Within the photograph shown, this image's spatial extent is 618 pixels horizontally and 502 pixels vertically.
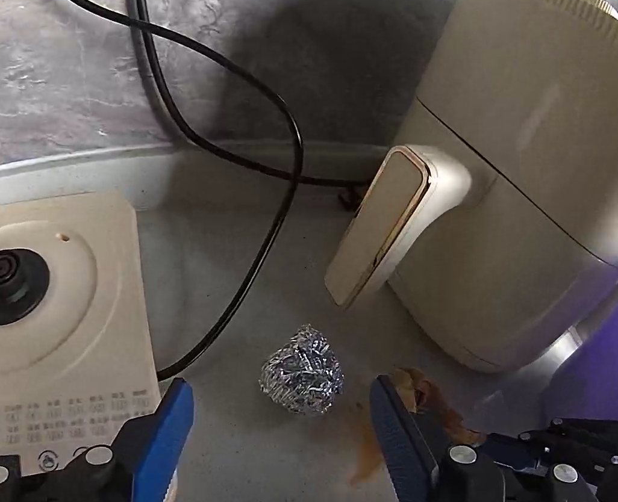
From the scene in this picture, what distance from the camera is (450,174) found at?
0.176 m

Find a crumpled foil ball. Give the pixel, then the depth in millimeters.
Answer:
(302, 378), 175 millimeters

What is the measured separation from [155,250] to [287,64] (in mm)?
171

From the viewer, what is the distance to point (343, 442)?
7.45 inches

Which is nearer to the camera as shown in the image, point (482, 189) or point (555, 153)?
point (555, 153)

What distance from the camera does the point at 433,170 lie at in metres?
0.170

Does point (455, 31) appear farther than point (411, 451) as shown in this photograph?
Yes

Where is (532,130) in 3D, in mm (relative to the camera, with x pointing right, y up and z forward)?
(120, 67, 165)

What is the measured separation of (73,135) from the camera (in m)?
0.216

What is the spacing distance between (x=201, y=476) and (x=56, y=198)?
8.24 inches

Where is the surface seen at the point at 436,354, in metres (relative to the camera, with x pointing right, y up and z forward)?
(0.096, -0.075, 0.256)

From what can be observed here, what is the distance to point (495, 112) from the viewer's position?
7.16 inches

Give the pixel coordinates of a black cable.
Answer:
(234, 304)

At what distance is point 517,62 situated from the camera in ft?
0.531

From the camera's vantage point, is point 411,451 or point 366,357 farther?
point 366,357

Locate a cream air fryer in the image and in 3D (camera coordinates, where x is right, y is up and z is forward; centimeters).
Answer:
[539,194], at (12.4, 3.3, 17.0)

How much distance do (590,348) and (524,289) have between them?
107 mm

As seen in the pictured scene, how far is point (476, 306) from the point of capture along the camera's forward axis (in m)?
0.218

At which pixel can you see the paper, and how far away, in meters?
(423, 392), 0.199 meters

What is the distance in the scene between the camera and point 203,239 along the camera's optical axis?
272mm

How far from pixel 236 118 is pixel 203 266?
0.119m
